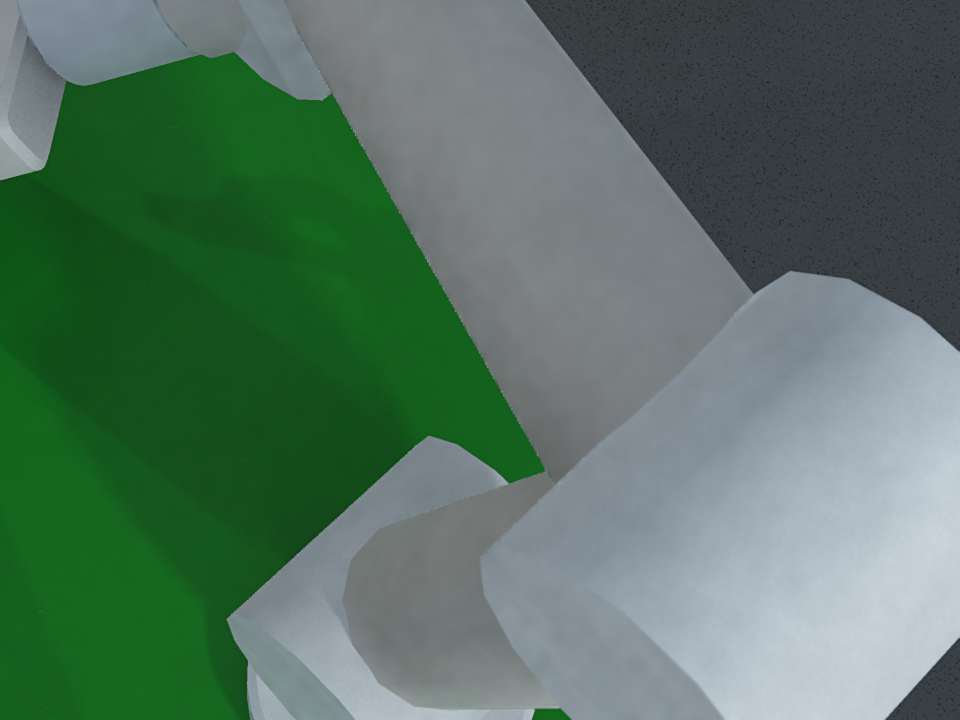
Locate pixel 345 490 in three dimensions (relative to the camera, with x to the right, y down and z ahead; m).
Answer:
(-0.062, 0.061, 0.948)

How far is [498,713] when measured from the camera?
88.0cm

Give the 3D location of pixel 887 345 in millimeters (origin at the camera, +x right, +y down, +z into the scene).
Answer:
(96, -3, 480)

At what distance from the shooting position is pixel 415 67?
0.646m

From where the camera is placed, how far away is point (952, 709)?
69.54 inches

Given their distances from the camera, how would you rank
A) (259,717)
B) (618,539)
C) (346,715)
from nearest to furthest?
1. (618,539)
2. (346,715)
3. (259,717)

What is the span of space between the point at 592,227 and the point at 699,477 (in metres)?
0.114

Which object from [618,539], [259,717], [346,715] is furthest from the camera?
[259,717]

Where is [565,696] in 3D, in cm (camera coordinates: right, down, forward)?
(2.2, 8.6, 52.3)

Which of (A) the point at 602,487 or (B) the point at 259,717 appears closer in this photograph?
(A) the point at 602,487

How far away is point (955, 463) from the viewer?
18.66 inches

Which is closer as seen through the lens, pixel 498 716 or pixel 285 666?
pixel 285 666

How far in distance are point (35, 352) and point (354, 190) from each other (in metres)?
0.175

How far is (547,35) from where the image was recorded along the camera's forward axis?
2.204 feet

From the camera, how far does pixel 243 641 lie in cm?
79.7

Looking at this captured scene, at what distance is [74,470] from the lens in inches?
36.94

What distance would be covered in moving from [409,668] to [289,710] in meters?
0.142

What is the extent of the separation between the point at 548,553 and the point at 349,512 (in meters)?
0.332

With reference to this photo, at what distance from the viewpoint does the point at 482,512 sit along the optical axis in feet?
2.062

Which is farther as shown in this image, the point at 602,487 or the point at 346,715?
the point at 346,715

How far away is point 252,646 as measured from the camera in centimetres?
79.1

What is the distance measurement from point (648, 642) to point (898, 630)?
0.063 meters

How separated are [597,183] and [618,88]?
1.416m
